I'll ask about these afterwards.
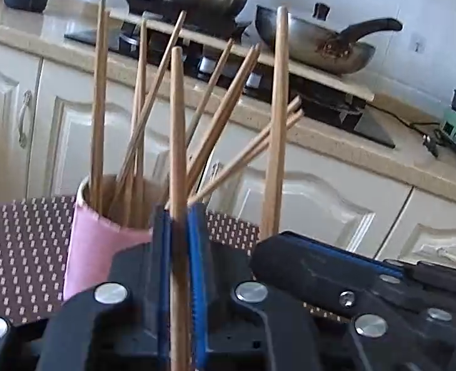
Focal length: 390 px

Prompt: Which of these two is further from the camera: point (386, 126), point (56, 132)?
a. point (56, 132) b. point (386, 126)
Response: b

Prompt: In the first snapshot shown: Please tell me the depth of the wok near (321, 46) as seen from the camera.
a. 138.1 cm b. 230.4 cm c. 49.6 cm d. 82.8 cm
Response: d

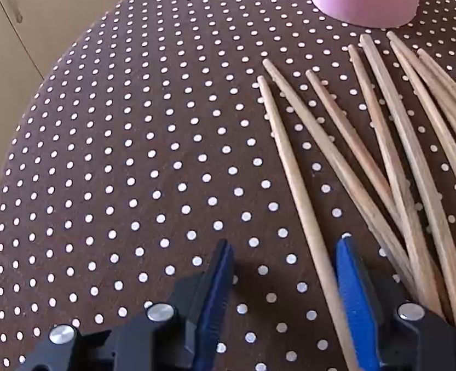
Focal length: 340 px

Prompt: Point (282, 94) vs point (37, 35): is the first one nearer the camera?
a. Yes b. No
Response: a

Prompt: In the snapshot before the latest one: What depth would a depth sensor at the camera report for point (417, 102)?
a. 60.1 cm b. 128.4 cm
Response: b

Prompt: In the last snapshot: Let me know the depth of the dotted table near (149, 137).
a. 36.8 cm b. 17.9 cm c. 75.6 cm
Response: b

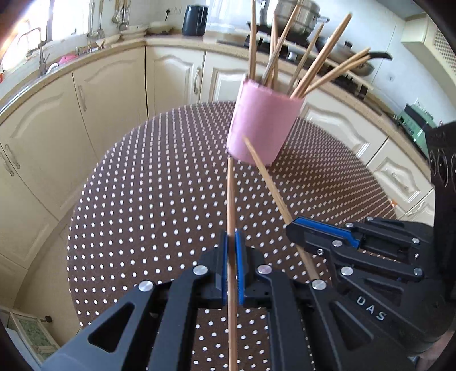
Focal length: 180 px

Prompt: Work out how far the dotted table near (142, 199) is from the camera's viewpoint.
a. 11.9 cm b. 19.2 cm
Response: b

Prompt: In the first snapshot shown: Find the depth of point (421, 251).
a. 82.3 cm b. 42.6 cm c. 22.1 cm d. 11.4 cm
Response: a

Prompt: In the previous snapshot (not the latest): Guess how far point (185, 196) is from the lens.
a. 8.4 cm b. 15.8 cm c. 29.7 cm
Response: b

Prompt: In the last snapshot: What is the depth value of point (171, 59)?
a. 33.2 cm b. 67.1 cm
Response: b

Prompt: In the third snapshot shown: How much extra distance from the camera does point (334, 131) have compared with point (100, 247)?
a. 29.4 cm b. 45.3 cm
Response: b

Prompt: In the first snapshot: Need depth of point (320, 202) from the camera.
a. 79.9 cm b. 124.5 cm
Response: a

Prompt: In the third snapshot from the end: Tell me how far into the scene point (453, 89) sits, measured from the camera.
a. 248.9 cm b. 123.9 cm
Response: b

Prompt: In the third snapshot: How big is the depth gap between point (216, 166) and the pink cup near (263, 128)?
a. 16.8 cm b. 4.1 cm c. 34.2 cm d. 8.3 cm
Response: b

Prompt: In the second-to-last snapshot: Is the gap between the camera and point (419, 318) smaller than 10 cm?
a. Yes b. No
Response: a

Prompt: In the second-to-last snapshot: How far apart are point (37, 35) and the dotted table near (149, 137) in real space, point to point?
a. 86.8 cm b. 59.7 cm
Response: a

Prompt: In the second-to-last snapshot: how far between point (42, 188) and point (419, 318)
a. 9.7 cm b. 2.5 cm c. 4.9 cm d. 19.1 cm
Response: d

